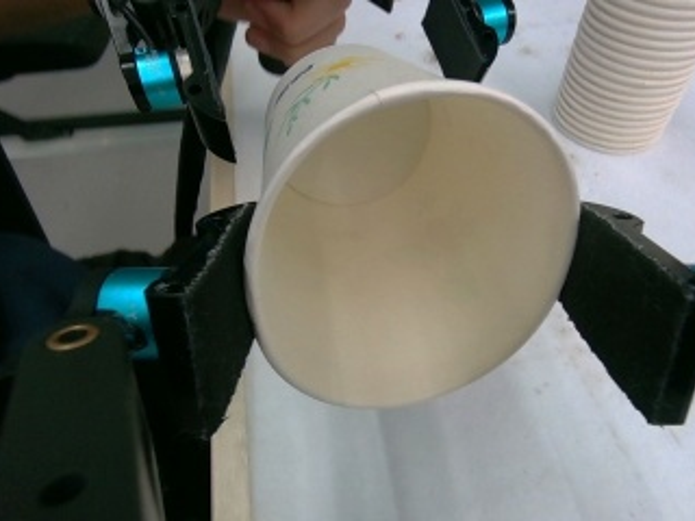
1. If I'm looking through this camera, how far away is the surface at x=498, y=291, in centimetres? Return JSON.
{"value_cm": 11.3}
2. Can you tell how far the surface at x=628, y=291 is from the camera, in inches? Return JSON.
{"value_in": 3.2}
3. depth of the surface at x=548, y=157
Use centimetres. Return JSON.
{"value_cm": 9.0}
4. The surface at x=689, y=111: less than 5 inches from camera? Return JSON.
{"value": false}
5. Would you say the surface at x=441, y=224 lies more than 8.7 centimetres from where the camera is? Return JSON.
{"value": true}
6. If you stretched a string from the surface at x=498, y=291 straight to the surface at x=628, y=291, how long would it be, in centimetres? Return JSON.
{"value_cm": 3.5}
